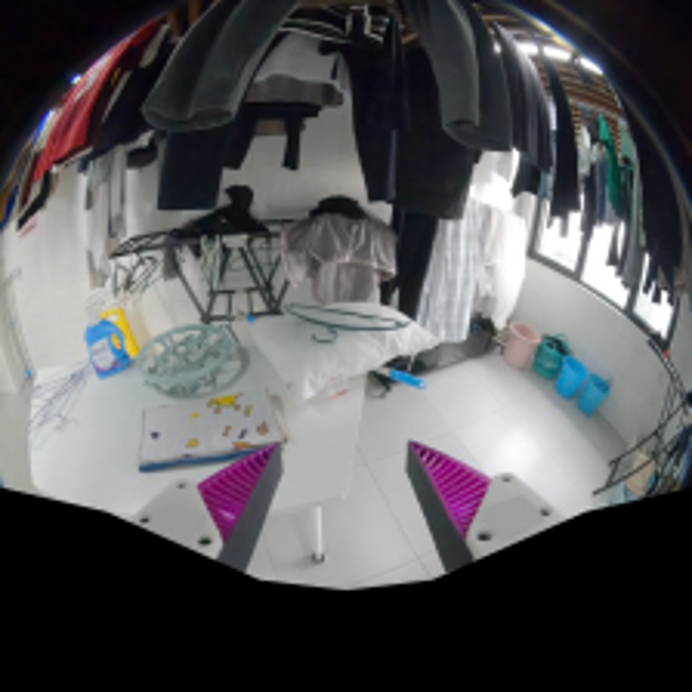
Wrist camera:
Query: What is the distance between the camera and the grey garment at (335, 248)? A rough figure will do.
Result: 1.2 metres
Query: Not the pixel distance, the real one: how far is the grey garment at (335, 248) from the point at (217, 424)? A rough figure will do.
Result: 1.0 metres
Query: how about the point at (217, 424), is it farther than 0.3 metres from the camera
Result: Yes
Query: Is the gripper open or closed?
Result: The gripper is open.
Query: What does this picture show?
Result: A wide-angle view of a laundry area with many clothes hanging overhead, a white table holding bottles and other items, and colourful buckets along the wall by the windows.
